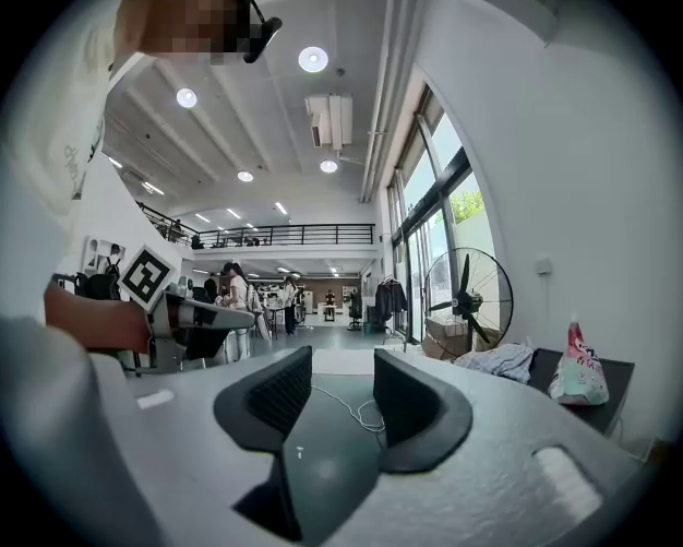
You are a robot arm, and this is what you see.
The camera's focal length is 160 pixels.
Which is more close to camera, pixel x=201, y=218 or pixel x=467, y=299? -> pixel x=467, y=299
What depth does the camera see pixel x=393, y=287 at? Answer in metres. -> 3.43
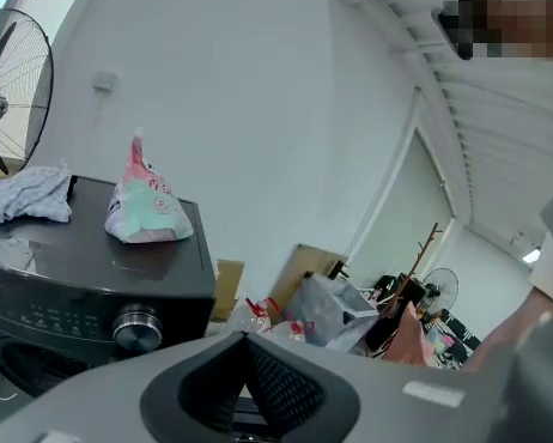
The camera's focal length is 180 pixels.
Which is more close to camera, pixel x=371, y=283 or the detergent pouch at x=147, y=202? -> detergent pouch at x=147, y=202
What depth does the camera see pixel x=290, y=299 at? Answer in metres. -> 1.42
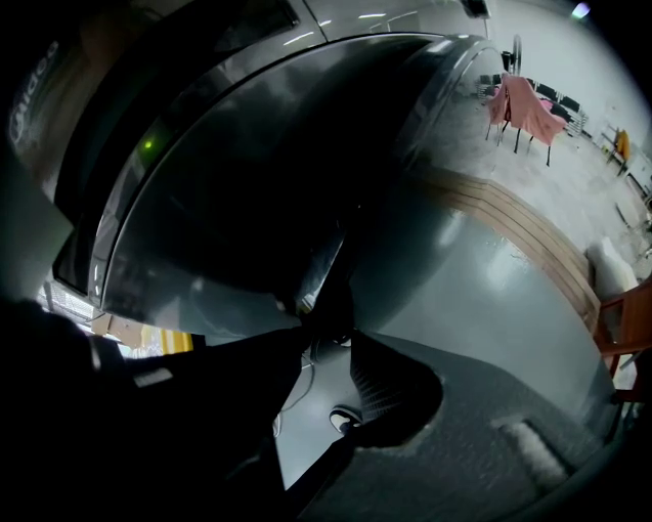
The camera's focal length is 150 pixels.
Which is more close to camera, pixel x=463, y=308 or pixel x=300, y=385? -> pixel x=463, y=308
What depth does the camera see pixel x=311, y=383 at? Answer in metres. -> 0.58
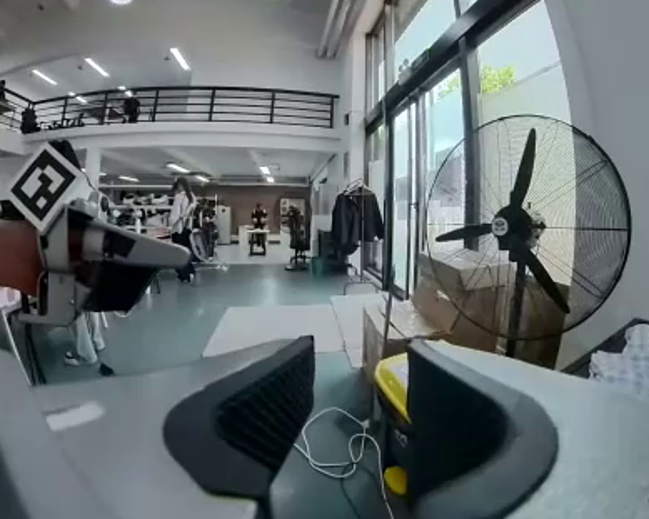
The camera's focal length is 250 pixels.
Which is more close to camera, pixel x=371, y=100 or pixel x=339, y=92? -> pixel x=371, y=100
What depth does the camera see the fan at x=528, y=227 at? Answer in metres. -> 0.66
